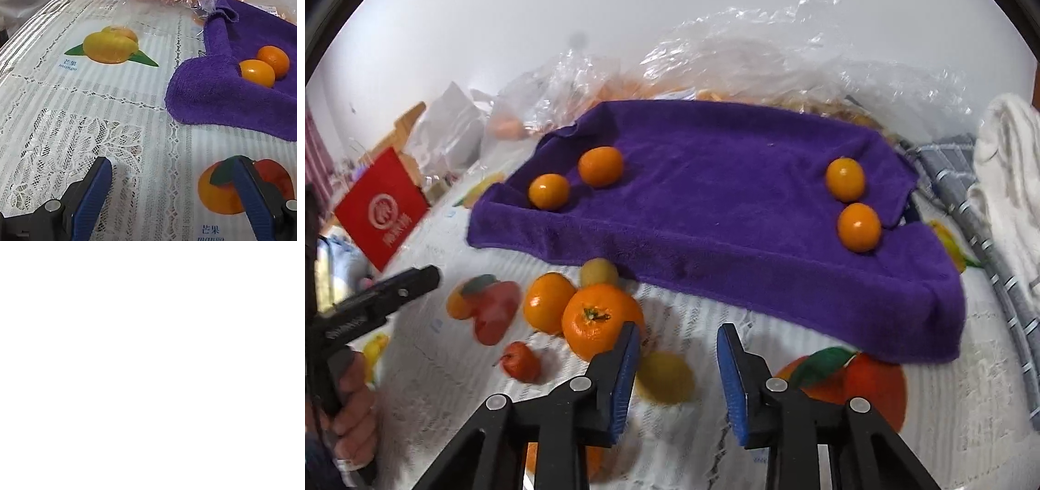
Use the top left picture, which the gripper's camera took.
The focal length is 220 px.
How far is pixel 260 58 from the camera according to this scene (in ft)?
0.704

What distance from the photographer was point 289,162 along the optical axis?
0.529 feet

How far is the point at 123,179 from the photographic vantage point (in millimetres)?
134

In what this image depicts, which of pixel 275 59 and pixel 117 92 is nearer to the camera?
pixel 117 92

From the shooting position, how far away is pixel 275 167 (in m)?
0.157

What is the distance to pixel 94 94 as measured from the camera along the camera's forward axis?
0.558ft

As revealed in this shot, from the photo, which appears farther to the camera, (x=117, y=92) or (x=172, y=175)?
(x=117, y=92)

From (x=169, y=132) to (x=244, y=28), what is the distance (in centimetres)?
22.5

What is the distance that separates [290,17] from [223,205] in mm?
339

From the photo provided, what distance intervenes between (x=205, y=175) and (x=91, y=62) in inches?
5.31

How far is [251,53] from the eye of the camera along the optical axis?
24.6cm

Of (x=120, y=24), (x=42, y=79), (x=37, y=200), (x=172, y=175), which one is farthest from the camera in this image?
(x=120, y=24)

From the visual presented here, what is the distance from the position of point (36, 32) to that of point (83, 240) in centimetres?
21.5

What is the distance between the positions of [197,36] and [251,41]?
0.266ft

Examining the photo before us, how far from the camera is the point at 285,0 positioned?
0.299 m

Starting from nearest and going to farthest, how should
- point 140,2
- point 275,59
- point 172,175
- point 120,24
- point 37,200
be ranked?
point 37,200 < point 172,175 < point 275,59 < point 120,24 < point 140,2

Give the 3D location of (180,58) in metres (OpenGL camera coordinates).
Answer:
(0.031, 0.063, -0.219)

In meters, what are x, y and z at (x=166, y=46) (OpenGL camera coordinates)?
(0.018, 0.078, -0.227)

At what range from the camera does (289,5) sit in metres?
0.299

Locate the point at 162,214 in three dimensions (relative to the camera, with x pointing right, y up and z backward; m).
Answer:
(0.007, -0.056, -0.123)

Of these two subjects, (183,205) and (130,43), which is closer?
(183,205)

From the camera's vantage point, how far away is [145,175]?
138 mm

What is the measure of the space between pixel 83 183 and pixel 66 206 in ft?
0.055
